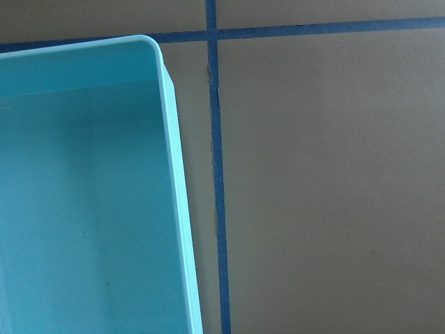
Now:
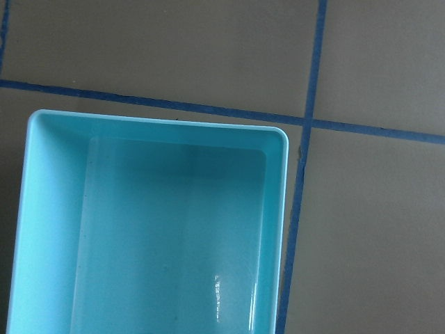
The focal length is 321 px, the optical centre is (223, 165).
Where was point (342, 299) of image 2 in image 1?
[283, 228]
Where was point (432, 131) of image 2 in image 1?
[356, 18]
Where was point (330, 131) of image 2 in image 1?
[239, 40]
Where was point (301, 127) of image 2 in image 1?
[205, 42]
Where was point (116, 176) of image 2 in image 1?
[5, 141]
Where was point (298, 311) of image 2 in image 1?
[238, 249]
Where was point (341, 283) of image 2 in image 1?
[279, 211]
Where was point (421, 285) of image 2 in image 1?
[367, 196]
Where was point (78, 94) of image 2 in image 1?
out of view
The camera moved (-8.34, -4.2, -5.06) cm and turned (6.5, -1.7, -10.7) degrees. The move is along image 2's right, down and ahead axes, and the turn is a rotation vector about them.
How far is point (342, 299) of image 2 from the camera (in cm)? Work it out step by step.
Same point in image 1: (283, 228)
Lens distortion: small
Without the rotation = (283, 228) rotated by (-6.5, 1.7, 10.7) degrees = (278, 279)
Parallax in x = 278 − 342 = -64 px
Pixels from centre = 278 − 223 = 55 px
Depth = (focal length × move right − pixels from centre × move ahead) ÷ parallax = (321 × (-8.34) − 55 × (-5.06)) ÷ (-64) = (-2677.14 − (-278.3)) ÷ (-64) = -2398.84 ÷ (-64) = 37.5 cm
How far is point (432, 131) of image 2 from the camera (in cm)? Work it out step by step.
Same point in image 1: (356, 18)
Lens distortion: small
Without the rotation = (356, 18) rotated by (-6.5, 1.7, 10.7) degrees = (383, 85)
Parallax in x = 383 − 432 = -49 px
Pixels from centre = 383 − 223 = 160 px
Depth = (focal length × move right − pixels from centre × move ahead) ÷ parallax = (321 × (-8.34) − 160 × (-5.06)) ÷ (-49) = (-2677.14 − (-809.6)) ÷ (-49) = -1867.54 ÷ (-49) = 38.1 cm
